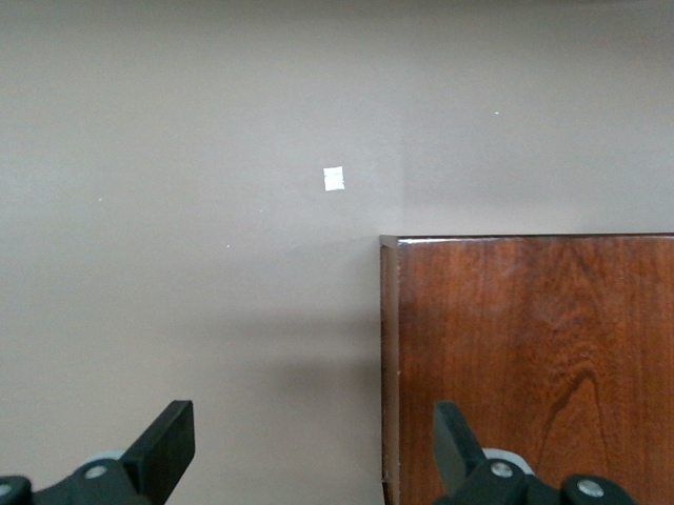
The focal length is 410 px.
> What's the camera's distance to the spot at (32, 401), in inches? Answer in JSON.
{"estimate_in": 21.9}
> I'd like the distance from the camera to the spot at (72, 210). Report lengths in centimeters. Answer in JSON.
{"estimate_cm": 54.1}
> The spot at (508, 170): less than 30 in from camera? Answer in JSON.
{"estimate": true}
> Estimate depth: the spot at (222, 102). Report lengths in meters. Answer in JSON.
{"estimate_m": 0.530}
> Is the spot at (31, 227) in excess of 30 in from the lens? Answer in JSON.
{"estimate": false}
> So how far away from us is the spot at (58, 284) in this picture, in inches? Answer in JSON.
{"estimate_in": 21.5}
